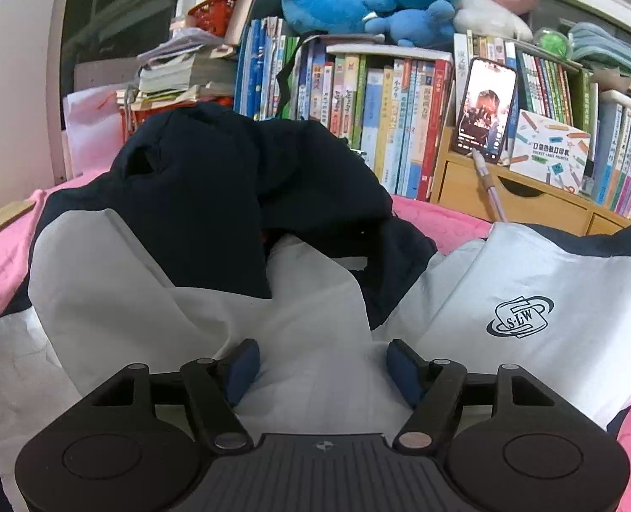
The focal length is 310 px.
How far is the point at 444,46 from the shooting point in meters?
0.381

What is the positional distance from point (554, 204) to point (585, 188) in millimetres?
69

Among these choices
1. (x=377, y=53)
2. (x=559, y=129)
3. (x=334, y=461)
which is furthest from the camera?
(x=377, y=53)

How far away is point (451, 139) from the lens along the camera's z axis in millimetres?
406

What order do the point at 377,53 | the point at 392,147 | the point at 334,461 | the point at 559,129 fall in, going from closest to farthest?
the point at 334,461, the point at 559,129, the point at 377,53, the point at 392,147

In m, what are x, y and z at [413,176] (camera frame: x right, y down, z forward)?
(0.152, -0.126, 0.464)

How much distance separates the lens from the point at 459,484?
40 millimetres

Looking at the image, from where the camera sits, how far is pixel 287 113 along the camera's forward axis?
490mm

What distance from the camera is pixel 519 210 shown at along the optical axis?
36.8 centimetres

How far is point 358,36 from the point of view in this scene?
400mm

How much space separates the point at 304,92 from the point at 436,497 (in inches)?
21.09

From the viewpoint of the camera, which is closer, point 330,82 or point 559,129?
point 559,129

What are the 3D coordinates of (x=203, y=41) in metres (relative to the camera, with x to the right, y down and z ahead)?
(-0.199, -0.383, 0.437)

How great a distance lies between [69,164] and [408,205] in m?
0.716

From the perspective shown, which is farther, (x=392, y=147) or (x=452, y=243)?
(x=392, y=147)

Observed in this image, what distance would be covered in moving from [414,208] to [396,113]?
158 millimetres

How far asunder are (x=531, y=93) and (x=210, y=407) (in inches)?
21.14

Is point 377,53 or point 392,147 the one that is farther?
point 392,147

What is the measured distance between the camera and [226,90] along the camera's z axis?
48.1 cm

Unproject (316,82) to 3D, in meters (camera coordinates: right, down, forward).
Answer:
(0.000, -0.285, 0.462)

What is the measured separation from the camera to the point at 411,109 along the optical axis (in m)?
0.427

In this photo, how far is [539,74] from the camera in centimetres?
32.9

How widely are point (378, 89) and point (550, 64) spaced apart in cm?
29.2
